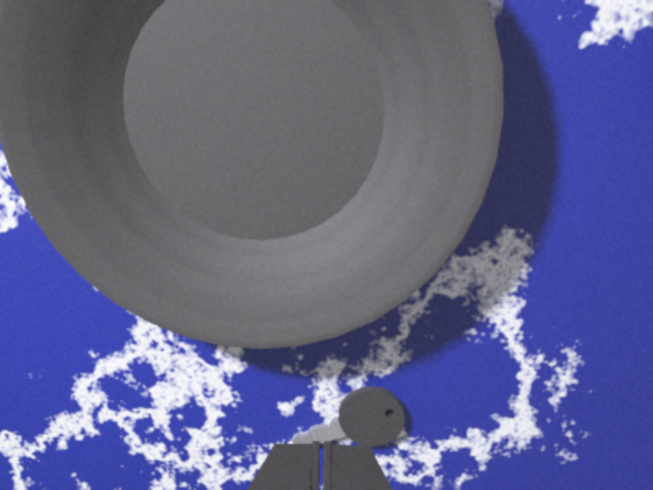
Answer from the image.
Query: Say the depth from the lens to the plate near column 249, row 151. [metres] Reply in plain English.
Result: The camera is 0.196 meters from the plate near column 249, row 151.
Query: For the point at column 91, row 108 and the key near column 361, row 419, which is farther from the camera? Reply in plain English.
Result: The key near column 361, row 419 is the more distant one.
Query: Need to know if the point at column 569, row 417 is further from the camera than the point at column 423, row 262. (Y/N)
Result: Y.
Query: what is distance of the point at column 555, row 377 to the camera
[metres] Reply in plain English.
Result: The depth is 0.222 meters.
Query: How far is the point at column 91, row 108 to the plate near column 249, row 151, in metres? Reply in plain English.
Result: That's roughly 0.056 meters.
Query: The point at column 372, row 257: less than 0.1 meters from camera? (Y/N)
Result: N.
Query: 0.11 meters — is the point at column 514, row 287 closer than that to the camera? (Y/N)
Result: N.
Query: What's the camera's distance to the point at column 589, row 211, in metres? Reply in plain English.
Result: About 0.199 meters from the camera.
